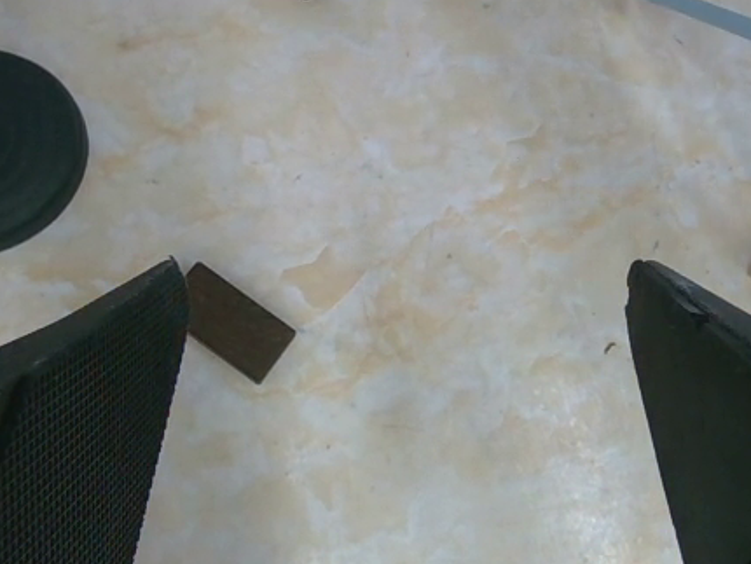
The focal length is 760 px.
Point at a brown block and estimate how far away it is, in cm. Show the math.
Pixel: (238, 330)
Endpoints: (210, 348), (246, 297)
Apparent size = sqrt((246 - 210)**2 + (348 - 297)**2) = 62 px
Real size ~ 2.9 cm
Depth = focal length * real size / apparent size = 760 * 2.9 / 62 = 35.5 cm
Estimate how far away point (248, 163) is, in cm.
40.4
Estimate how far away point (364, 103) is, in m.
0.430
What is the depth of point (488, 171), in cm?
42.9
